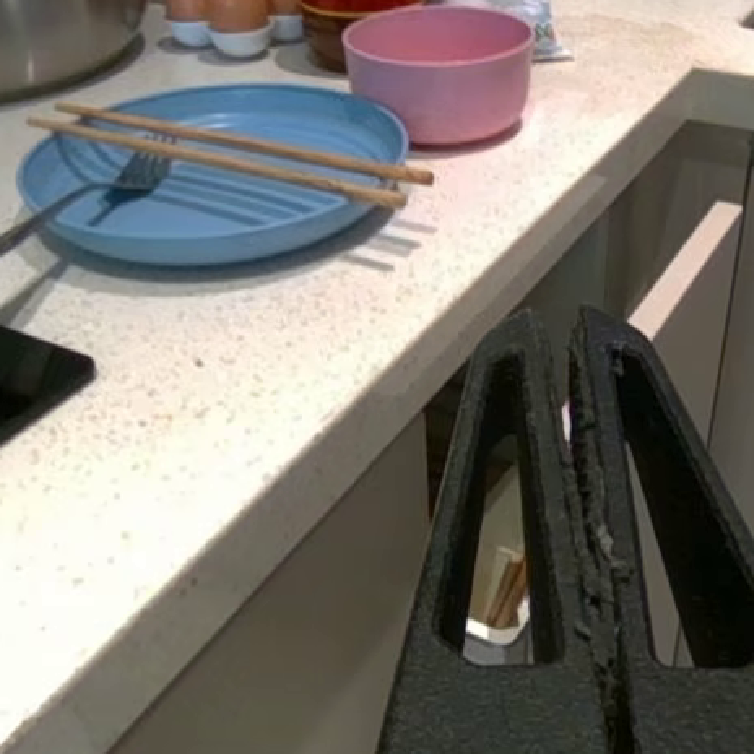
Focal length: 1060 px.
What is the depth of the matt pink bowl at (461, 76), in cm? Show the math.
True span ≈ 10.4 cm
Edges: (350, 76), (528, 76)
Apparent span = 528 − 350 = 178 px
Distance from the camera = focal length × true span ÷ apparent span = 1060 × 10.4 ÷ 178 = 61.9 cm
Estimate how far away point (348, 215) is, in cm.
52.1
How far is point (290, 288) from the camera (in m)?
0.502
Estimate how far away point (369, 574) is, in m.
0.534
